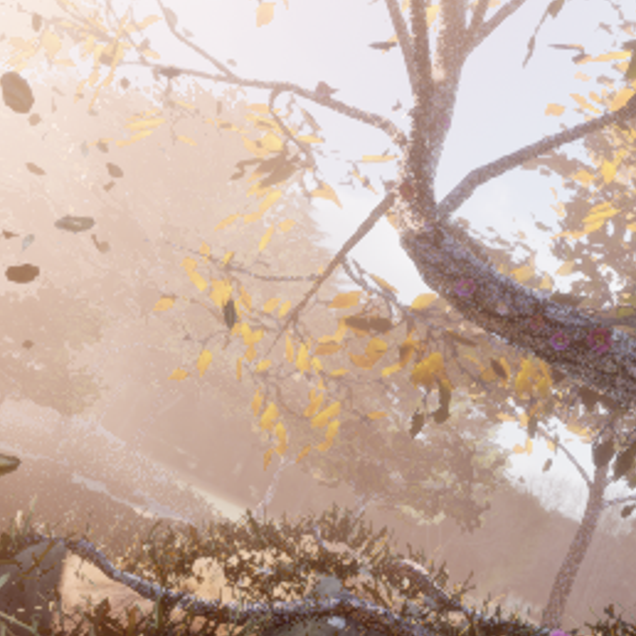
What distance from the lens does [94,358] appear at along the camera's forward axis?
211ft

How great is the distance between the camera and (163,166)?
186 feet

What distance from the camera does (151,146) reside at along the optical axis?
57.5 meters

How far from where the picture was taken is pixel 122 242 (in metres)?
53.2

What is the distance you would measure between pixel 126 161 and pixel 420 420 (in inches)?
1662

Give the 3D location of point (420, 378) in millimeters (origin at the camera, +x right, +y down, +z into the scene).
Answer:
(2811, 1652, 20649)

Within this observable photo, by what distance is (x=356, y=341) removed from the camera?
46447 millimetres

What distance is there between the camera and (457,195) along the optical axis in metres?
14.6

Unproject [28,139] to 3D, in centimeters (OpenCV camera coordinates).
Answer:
(-2141, -1330, 6670)

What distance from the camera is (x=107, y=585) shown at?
1083 cm

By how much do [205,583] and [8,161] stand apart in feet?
203

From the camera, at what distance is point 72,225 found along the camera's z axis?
928 cm

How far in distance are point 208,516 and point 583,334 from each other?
196 feet

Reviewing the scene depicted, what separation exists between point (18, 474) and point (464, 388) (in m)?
21.5

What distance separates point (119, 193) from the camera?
63001 millimetres

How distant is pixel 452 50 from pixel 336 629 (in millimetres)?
12280

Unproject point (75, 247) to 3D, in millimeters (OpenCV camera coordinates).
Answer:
(-15155, -4243, 55269)

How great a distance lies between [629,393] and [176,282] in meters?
55.0
